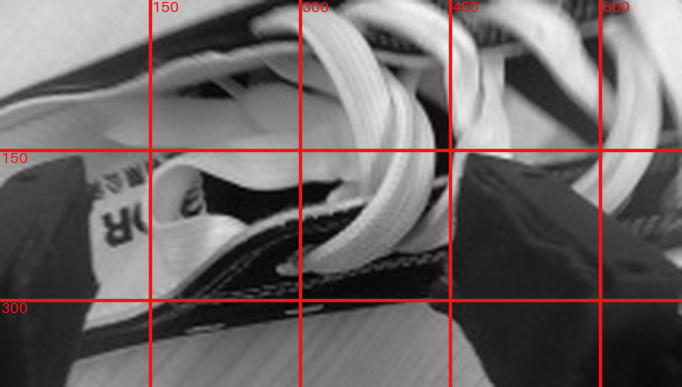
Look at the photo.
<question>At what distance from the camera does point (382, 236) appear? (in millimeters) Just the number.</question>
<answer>155</answer>
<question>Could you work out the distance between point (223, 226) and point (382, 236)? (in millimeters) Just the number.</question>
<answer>37</answer>
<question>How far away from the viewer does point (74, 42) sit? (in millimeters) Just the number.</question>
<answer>197</answer>
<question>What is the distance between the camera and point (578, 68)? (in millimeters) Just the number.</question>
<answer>158</answer>
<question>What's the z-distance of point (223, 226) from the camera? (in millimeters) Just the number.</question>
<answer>162</answer>
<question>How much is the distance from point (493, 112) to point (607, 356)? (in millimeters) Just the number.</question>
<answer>85</answer>
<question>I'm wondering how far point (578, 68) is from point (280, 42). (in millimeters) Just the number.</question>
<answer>64</answer>
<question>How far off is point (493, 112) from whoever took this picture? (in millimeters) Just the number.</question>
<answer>159</answer>
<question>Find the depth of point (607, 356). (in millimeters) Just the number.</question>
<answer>82</answer>
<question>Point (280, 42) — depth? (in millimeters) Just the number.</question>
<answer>152</answer>
